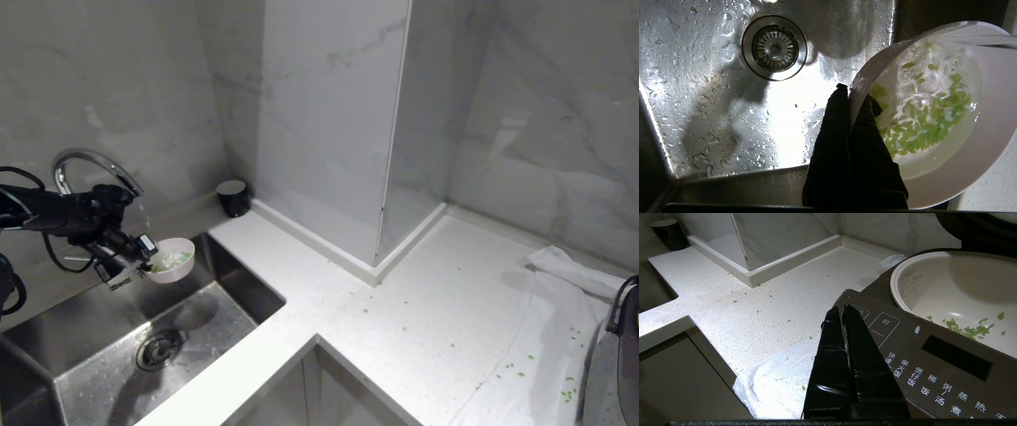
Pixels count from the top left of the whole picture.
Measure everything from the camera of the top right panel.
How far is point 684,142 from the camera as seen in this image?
1.267ft

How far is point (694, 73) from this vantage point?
1.123ft

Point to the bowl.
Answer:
[949, 177]

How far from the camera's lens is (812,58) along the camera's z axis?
0.38 meters

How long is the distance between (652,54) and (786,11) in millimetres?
235

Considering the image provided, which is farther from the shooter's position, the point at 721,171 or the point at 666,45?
the point at 721,171

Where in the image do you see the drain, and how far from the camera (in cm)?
[774,48], 35.8 cm

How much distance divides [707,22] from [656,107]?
18.6 cm

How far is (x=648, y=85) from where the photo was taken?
0.34 metres

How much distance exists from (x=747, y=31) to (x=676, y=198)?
363mm

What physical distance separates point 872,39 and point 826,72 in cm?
11.0

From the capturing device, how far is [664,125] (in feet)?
1.20

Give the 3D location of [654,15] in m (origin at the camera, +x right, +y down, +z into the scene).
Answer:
(-0.273, -0.148, 0.297)

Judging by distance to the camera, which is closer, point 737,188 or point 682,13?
point 682,13

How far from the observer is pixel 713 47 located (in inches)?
13.09

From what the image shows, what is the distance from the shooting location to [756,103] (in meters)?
0.39

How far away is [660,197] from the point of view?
376 mm

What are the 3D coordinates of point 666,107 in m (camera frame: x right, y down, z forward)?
(-0.302, -0.007, 0.354)
